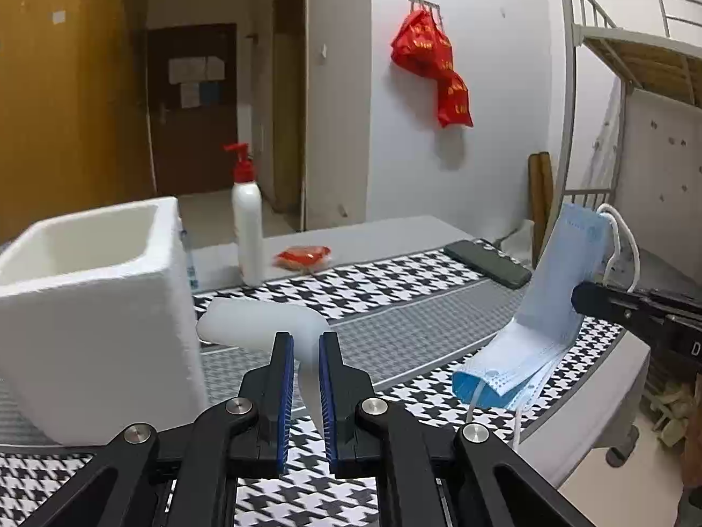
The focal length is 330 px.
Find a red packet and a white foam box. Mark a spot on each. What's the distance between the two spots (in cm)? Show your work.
Red packet: pixel (303, 256), depth ≈ 51.2 cm
White foam box: pixel (88, 313), depth ≈ 17.0 cm
Offset in the image plane ≈ 13.5 cm
Depth offset = 51.2 - 17.0 = 34.2 cm
Distance = √(offset in the image plane² + depth offset²) = √(13.5² + 34.2²) = 36.8 cm
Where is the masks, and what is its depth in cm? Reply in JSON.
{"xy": [555, 291], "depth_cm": 15.6}
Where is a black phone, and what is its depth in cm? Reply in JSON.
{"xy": [488, 263], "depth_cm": 51.0}
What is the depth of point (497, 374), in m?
0.126
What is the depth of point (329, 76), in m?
1.673
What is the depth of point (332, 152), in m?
1.815
